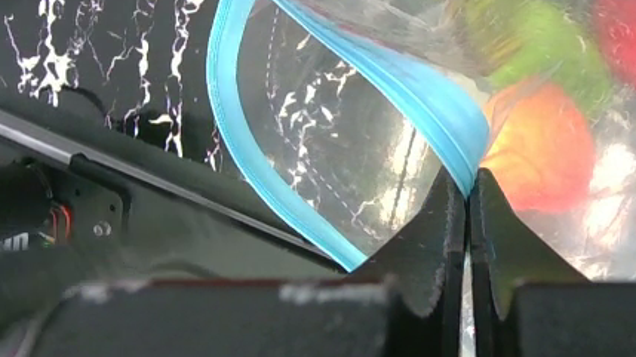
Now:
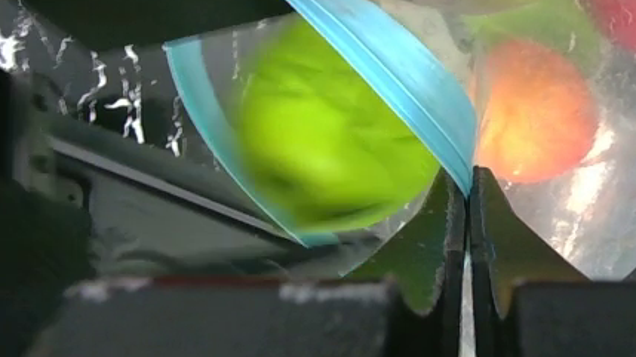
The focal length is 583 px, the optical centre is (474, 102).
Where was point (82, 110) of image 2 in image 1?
[126, 124]
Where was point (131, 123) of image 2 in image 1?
[172, 138]
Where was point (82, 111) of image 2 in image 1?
[126, 126]
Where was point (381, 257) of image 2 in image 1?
on the gripper
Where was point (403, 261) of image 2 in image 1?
on the gripper
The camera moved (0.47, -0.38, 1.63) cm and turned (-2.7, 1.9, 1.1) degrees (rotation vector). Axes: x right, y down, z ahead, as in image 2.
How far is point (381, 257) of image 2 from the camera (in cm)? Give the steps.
In image 1: it moves with the camera, so can't triangulate
Estimated depth ≈ 8.8 cm
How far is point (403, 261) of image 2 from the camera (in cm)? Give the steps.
In image 1: it moves with the camera, so can't triangulate
Estimated depth ≈ 8.6 cm
